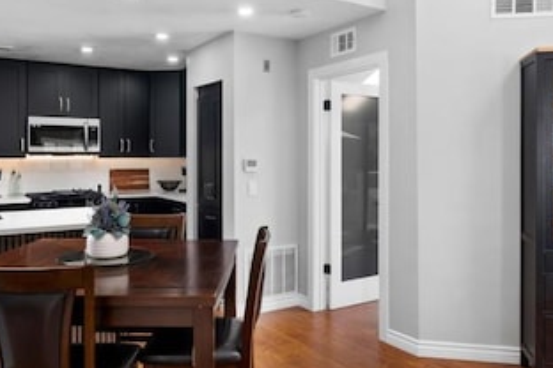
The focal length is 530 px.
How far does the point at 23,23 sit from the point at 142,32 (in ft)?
3.09

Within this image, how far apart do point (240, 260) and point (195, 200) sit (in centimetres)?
93

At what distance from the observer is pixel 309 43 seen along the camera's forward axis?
15.2 ft

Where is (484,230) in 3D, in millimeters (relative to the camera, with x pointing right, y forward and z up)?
(1380, 3593, -304)

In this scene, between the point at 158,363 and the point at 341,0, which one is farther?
the point at 341,0

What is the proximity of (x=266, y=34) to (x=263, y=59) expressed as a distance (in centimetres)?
22

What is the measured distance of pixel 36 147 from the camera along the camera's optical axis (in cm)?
576

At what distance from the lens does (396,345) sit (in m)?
3.89

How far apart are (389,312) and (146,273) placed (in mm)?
2294

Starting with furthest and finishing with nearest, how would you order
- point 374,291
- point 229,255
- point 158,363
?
point 374,291 > point 229,255 > point 158,363

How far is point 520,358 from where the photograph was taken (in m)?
3.58

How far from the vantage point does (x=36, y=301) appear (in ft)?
5.54

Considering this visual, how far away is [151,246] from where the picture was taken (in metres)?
2.87

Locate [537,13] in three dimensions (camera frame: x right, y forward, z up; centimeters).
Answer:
(169, 342, 111)

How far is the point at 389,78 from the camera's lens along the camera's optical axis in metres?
3.84

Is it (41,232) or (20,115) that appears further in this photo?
(20,115)

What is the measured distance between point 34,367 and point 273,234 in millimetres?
3117

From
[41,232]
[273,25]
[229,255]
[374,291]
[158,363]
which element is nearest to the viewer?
[158,363]

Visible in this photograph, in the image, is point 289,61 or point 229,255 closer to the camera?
point 229,255

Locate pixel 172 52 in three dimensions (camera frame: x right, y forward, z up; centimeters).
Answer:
(-109, 543, 138)

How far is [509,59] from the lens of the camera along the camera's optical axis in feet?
11.4

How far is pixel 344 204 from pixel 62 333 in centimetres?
336

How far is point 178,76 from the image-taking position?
6.43 meters
